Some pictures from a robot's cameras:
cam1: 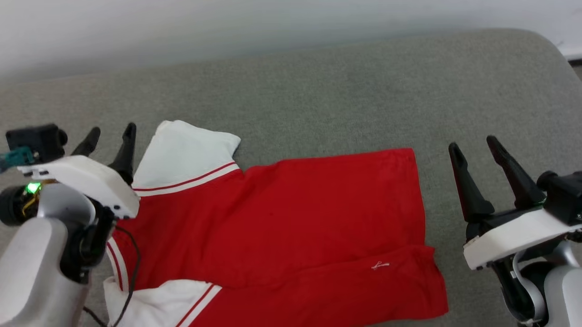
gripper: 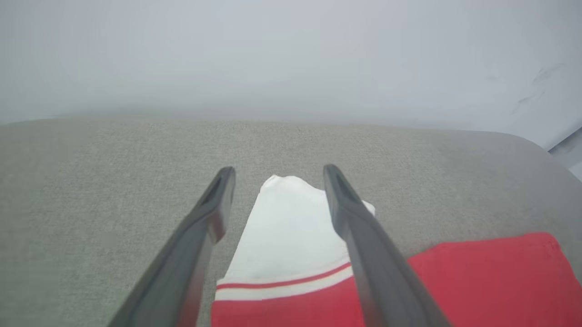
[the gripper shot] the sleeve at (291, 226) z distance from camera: 24.2 cm
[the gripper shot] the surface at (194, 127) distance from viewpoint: 35.0 cm
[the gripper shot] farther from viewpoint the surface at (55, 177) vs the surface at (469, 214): The surface at (469, 214)
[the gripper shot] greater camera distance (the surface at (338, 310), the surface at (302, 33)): The surface at (302, 33)
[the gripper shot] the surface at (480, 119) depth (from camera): 67.2 cm
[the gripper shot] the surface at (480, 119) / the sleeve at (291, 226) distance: 75.1 cm
